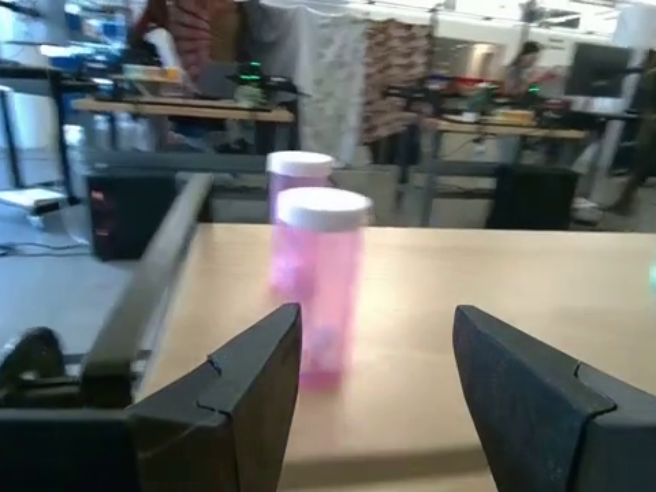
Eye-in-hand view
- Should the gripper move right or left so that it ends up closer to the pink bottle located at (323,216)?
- left
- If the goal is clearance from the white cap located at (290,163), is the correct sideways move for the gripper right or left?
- right
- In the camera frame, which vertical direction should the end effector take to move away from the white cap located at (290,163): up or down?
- down
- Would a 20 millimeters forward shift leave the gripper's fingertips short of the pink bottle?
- yes
